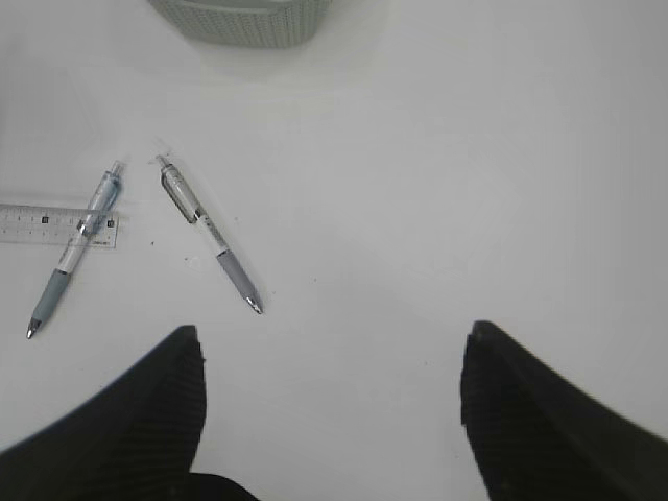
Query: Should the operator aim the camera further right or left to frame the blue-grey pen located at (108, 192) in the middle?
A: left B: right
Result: A
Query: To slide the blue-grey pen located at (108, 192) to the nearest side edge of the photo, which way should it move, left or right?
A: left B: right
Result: A
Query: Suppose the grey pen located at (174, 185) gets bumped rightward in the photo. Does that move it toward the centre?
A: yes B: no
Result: A
